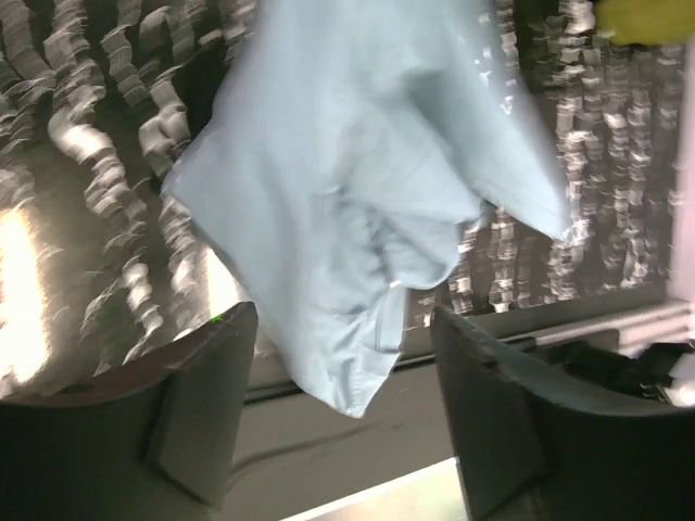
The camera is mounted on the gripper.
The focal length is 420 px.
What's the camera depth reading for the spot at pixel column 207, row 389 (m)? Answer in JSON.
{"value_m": 0.108}
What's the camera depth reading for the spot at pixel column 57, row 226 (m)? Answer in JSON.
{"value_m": 0.290}
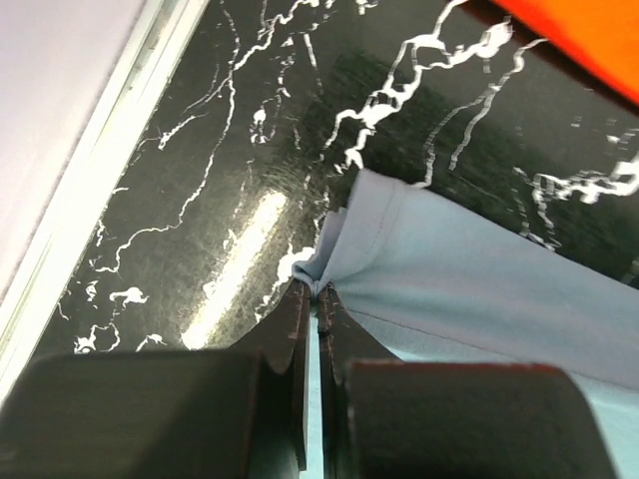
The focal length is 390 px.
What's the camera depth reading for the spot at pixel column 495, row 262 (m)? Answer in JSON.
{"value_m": 0.199}
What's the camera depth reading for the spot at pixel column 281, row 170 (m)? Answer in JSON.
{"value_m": 0.221}
